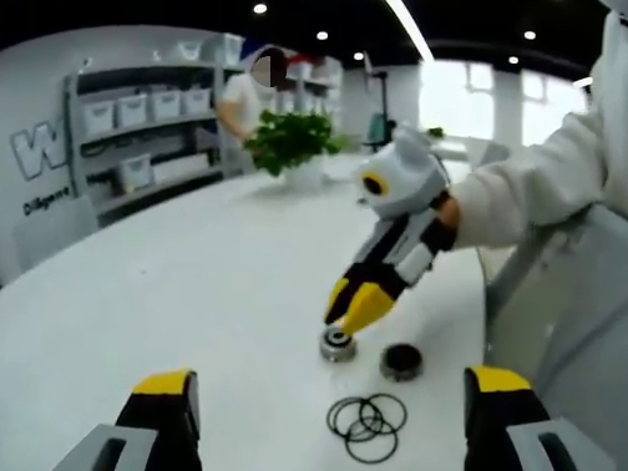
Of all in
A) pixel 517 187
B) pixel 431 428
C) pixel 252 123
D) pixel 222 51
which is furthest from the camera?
pixel 222 51

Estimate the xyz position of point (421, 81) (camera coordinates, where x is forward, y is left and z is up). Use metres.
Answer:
(4.213, -2.033, 3.022)

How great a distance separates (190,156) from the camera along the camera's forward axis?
2696mm

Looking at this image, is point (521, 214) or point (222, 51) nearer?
point (521, 214)

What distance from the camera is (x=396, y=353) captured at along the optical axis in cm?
23.6

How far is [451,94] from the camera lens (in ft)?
13.12

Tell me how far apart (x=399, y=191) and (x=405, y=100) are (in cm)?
528.8

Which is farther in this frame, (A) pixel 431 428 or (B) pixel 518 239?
(B) pixel 518 239

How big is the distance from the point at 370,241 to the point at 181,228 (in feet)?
2.01

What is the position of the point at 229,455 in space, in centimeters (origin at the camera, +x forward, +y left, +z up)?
(15.6, 7.4, -18.1)

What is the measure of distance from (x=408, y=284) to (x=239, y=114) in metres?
1.60

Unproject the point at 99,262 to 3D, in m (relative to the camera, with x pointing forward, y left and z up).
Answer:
(0.527, 0.569, -0.060)

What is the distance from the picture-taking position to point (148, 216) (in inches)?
34.51

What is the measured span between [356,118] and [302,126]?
455.3cm

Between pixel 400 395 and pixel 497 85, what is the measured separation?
5.50 meters

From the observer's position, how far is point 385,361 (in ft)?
0.75

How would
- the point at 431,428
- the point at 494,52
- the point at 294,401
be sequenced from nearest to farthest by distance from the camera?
the point at 431,428 < the point at 294,401 < the point at 494,52

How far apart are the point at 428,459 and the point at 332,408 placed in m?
0.10

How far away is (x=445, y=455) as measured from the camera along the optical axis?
0.455ft

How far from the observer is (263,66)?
4.745 ft

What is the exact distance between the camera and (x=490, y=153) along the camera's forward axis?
0.96 metres

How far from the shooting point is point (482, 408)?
6.2 centimetres

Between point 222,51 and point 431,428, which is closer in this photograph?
point 431,428
